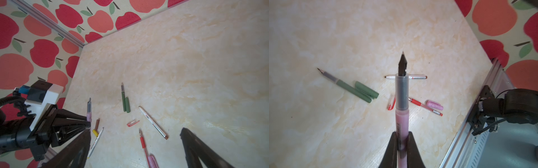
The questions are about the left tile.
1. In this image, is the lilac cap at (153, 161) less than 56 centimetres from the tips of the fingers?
yes
